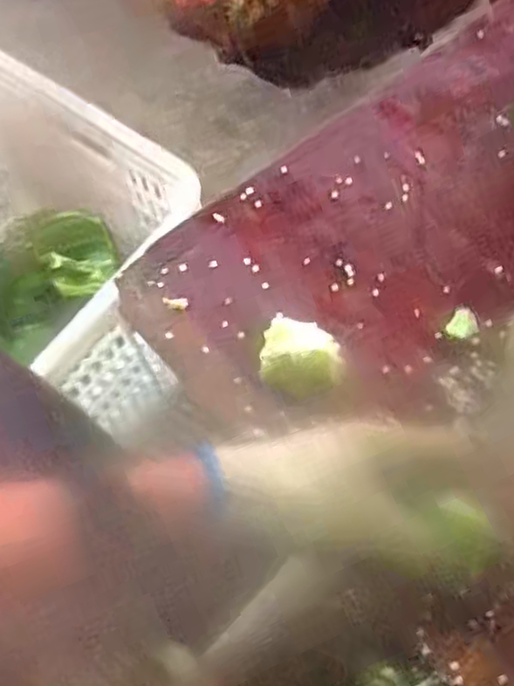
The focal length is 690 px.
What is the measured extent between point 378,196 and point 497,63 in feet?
0.55

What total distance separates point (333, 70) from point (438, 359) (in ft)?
2.36

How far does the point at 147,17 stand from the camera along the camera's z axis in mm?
1064

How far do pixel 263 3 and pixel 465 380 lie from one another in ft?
2.45

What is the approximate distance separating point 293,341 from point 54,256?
48.7cm

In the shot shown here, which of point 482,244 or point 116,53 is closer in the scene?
point 482,244

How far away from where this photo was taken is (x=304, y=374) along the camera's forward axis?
43.2 cm

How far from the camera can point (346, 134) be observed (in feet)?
1.73

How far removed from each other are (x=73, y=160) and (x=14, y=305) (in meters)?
0.19

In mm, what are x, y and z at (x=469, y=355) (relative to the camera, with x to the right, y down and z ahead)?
(143, 9, 451)

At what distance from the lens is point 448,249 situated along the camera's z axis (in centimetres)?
49.0

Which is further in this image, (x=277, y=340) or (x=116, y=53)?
(x=116, y=53)

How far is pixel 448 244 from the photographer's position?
19.35 inches

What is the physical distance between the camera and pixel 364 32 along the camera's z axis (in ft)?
3.30

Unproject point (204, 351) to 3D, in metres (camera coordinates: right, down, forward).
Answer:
(-0.035, 0.006, 0.463)

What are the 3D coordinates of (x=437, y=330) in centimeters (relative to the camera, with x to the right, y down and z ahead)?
(12.3, -0.8, 46.1)

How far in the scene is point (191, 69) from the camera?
106.7 centimetres

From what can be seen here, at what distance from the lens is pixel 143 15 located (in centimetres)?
106.8

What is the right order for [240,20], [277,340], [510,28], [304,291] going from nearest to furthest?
[277,340] < [304,291] < [510,28] < [240,20]

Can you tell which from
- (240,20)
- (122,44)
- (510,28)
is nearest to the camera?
(510,28)

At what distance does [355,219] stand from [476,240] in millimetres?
89

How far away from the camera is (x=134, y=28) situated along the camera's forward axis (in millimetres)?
1086

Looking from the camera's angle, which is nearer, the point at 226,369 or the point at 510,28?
the point at 226,369
